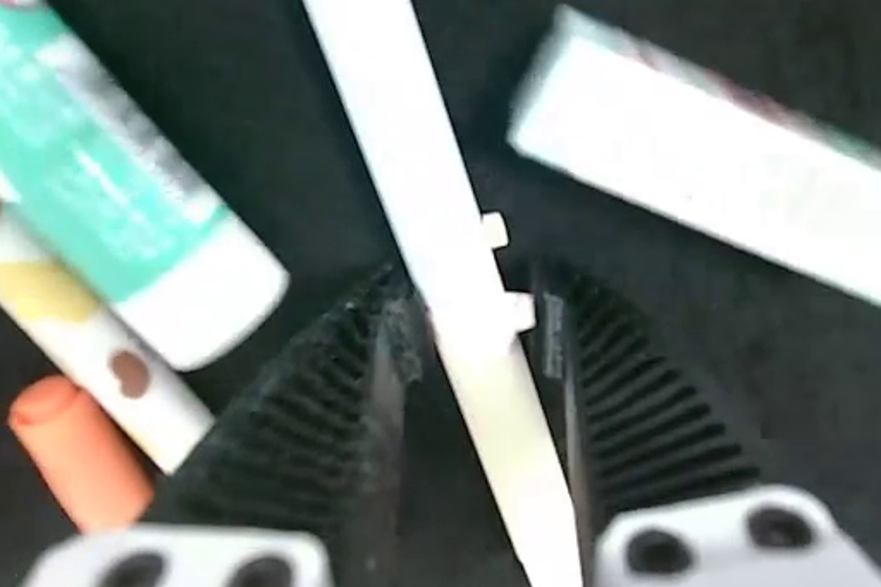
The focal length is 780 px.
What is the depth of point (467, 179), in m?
0.116
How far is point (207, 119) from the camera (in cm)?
11.4
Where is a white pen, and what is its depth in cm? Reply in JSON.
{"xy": [360, 37], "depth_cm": 9.8}
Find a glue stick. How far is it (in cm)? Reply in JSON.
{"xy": [110, 210], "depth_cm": 9.9}
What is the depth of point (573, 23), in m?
0.108
